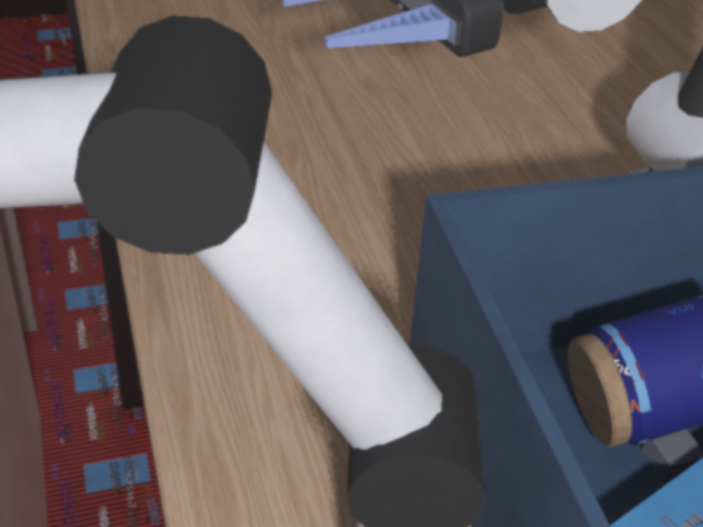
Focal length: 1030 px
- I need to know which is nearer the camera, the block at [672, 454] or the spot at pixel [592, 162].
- the block at [672, 454]
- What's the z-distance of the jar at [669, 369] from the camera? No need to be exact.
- roughly 0.71 m
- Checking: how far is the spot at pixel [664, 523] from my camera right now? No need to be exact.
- roughly 0.68 m
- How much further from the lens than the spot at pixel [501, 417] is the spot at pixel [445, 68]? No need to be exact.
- roughly 0.60 m
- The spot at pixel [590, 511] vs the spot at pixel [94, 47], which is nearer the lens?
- the spot at pixel [590, 511]
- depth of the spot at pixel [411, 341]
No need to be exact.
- roughly 0.82 m
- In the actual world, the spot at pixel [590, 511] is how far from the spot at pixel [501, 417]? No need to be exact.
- roughly 0.11 m
